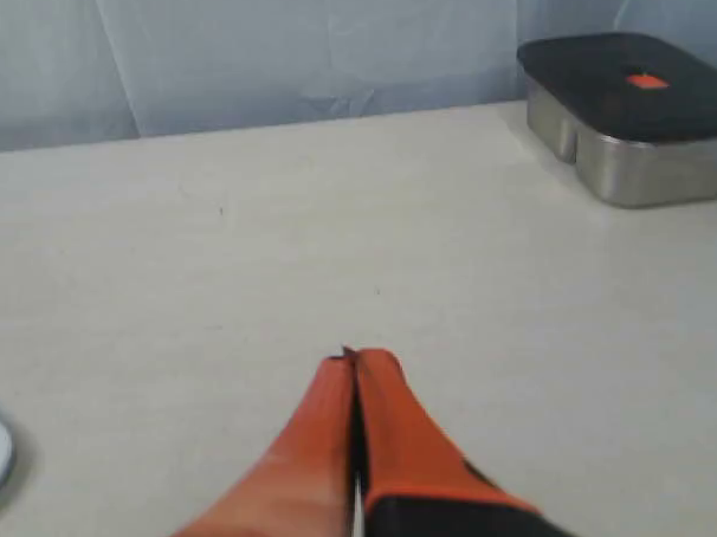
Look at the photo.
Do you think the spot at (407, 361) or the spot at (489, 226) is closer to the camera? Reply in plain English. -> Between the spot at (489, 226) and the spot at (407, 361), the nearer to the camera turns out to be the spot at (407, 361).
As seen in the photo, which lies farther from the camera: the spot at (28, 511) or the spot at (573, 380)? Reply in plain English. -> Of the spot at (28, 511) and the spot at (573, 380), the one sitting further away is the spot at (573, 380).
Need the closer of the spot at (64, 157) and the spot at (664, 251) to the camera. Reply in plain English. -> For the spot at (64, 157) versus the spot at (664, 251), closer to the camera is the spot at (664, 251).
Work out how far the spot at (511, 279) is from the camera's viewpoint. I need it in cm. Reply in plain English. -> In this image, the depth of the spot at (511, 279) is roughly 41.7 cm.
